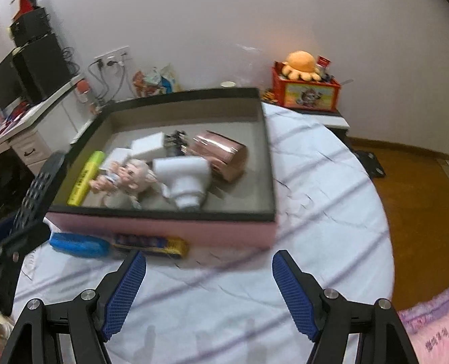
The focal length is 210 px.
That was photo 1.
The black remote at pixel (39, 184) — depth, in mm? 113 mm
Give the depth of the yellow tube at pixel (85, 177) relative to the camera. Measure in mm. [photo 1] 260 mm
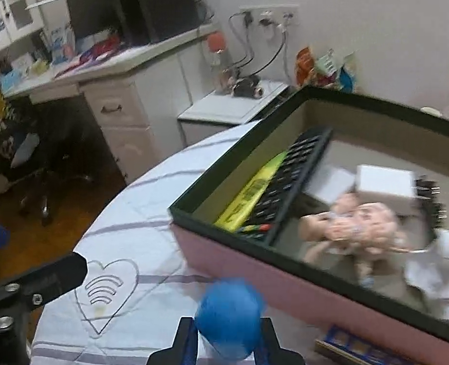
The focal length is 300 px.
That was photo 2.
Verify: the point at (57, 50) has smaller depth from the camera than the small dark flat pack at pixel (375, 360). no
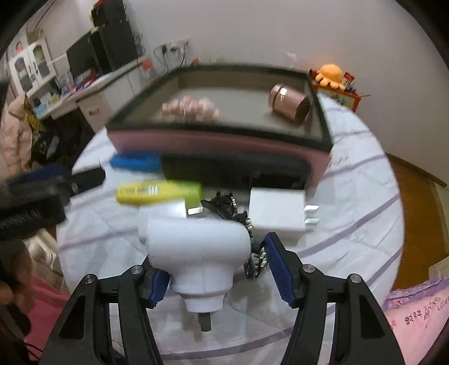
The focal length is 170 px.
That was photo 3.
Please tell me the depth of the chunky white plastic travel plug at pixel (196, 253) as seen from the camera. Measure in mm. 78 mm
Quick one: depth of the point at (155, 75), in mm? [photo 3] 966 mm
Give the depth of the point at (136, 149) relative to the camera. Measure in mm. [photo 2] 1166 mm
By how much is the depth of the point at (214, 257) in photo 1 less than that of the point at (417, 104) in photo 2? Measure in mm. 753 mm
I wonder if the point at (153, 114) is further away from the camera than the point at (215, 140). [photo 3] yes
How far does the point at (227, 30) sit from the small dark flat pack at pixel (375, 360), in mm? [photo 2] 1335 mm
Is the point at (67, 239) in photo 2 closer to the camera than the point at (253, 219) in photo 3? no
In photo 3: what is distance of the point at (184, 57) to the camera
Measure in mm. 922 mm
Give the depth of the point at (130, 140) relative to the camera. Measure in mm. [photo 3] 199 mm
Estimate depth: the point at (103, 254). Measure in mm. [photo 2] 250 mm
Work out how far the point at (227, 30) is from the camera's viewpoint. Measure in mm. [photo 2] 1213 mm
